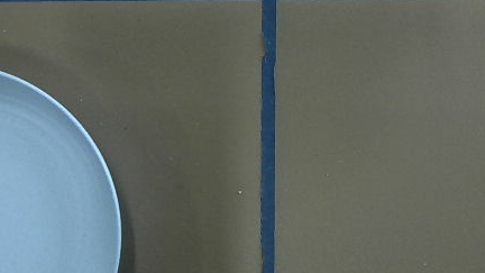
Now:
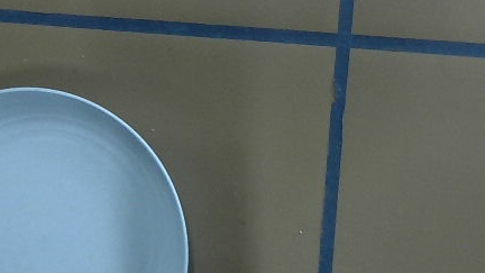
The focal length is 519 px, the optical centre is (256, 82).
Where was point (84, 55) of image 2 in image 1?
[6, 29]
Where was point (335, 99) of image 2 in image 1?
[264, 53]
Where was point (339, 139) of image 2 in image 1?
[272, 94]
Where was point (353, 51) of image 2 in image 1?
[279, 2]
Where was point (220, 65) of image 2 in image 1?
[145, 28]
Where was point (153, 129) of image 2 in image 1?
[81, 99]
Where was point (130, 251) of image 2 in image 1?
[67, 225]
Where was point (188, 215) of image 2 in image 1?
[124, 184]
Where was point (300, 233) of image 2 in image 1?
[239, 193]
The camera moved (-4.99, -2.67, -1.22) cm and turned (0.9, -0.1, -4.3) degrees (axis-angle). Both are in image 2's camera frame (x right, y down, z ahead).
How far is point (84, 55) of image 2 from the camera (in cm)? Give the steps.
Same point in image 1: (6, 29)
Lens distortion: small
Corrected for the turn = (6, 29) rotated by (-0.9, 0.1, 4.3) degrees = (12, 19)
Shift in x = 12 − 84 = -72 px
Pixels from centre = 12 − 256 = -244 px
Depth = (focal length × move right − pixels from centre × move ahead) ÷ shift = (519 × (-4.99) − (-244) × (-1.22)) ÷ (-72) = (-2589.81 − 297.68) ÷ (-72) = -2887.49 ÷ (-72) = 40.1 cm
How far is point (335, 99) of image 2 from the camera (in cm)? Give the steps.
Same point in image 1: (264, 53)
Lens distortion: small
Corrected for the turn = (264, 53) rotated by (-0.9, 0.1, 4.3) degrees = (267, 62)
Shift in x = 267 − 335 = -68 px
Pixels from centre = 267 − 256 = 11 px
Depth = (focal length × move right − pixels from centre × move ahead) ÷ shift = (519 × (-4.99) − 11 × (-1.22)) ÷ (-68) = (-2589.81 − (-13.42)) ÷ (-68) = -2576.39 ÷ (-68) = 37.9 cm
